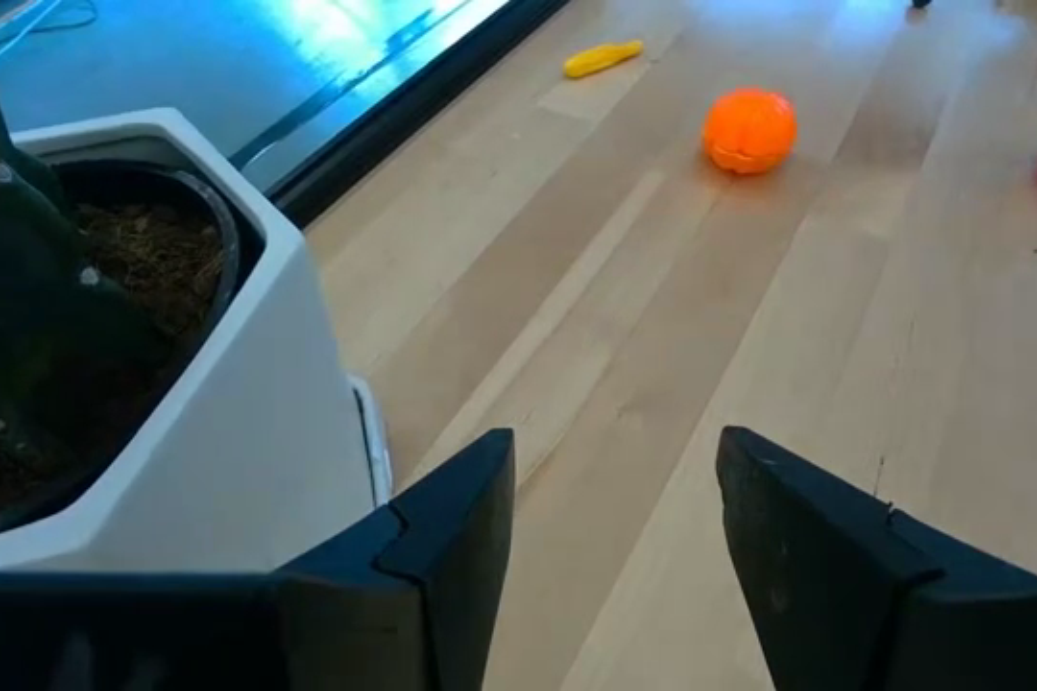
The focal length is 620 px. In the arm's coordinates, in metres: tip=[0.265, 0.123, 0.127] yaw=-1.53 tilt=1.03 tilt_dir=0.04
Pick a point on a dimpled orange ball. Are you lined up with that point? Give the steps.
Dimpled orange ball: at (749, 131)
Where the gripper would land if lowered straight down: (590, 652)
Error right in the image ≈ 0.097 m
Error up in the image ≈ 0.261 m
Image right, in the arm's axes = (cos(yaw), sin(yaw)) = (cos(-1.53), sin(-1.53)) = (0.041, -0.999)
Image up, in the arm's axes = (-sin(yaw), cos(yaw)) = (0.999, 0.041)
Move = error right × image right + error up × image up = 0.097 × (0.041, -0.999) + 0.261 × (0.999, 0.041) = (0.265, -0.086) m
Target = tip + move = (0.265, 0.123) + (0.265, -0.086) = (0.530, 0.037) m
Distance to move = √(0.265² + (-0.086)²) = 0.279 m
Lined up (within 0.02 m)? 0.279 ≥ 0.02, so no
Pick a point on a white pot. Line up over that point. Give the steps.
White pot: at (250, 469)
Where the gripper would land if lowered straight down: (590, 652)
Error right in the image ≈ -0.082 m
Error up in the image ≈ 0.016 m
Image right, in the arm's axes = (cos(yaw), sin(yaw)) = (cos(-1.53), sin(-1.53)) = (0.041, -0.999)
Image up, in the arm's axes = (-sin(yaw), cos(yaw)) = (0.999, 0.041)
Move = error right × image right + error up × image up = -0.082 × (0.041, -0.999) + 0.016 × (0.999, 0.041) = (0.013, 0.083) m
Target = tip + move = (0.265, 0.123) + (0.013, 0.083) = (0.278, 0.206) m
Distance to move = √(0.013² + 0.083²) = 0.084 m
Lined up to begin with (within 0.02 m)? 0.084 ≥ 0.02, so no
